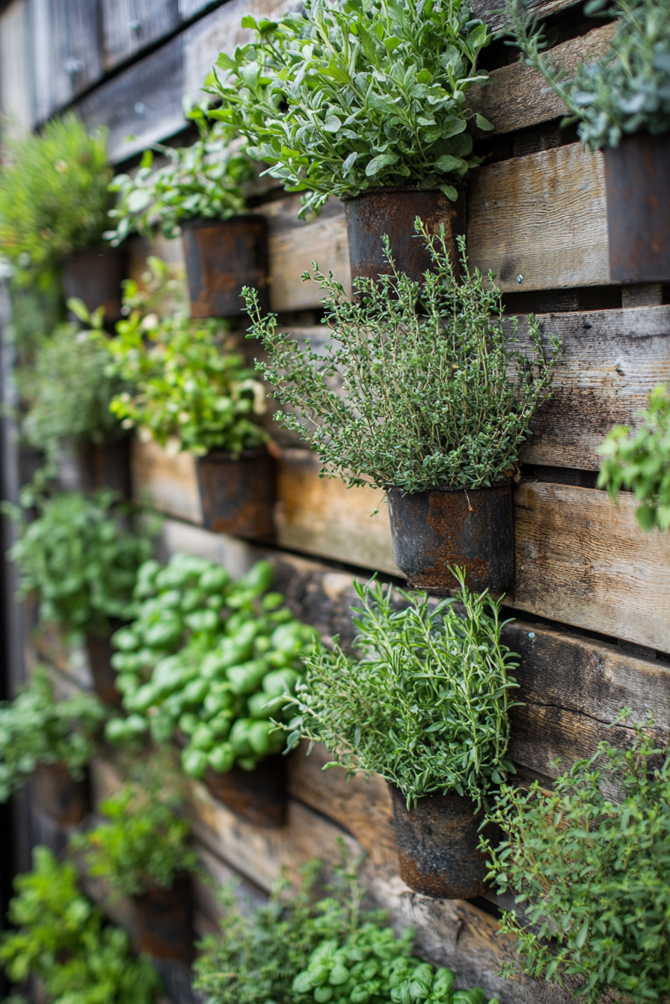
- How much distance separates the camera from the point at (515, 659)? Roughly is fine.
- approx. 0.92 m
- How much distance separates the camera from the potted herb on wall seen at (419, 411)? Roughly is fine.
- approx. 0.86 m
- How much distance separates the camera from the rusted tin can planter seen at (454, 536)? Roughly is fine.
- approx. 0.85 m
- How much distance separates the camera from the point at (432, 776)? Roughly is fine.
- approx. 0.87 m
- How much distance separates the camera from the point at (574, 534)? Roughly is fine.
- approx. 0.86 m
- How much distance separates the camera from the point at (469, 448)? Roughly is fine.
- approx. 0.83 m
